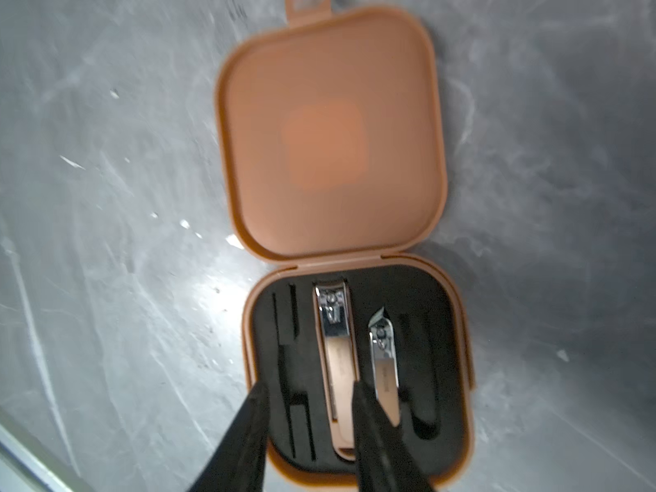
How far forward until the jaws are level with the brown-handled clipper at pixel (332, 294), in cm? Roughly is fine. Estimated 5 cm.
Align with the black inner tray at pixel (400, 288): left or right? From what I can see, right.
In the direction the gripper is pointing, how far off is the black inner tray at pixel (400, 288), in cm? Roughly is fine. I'd say 5 cm.
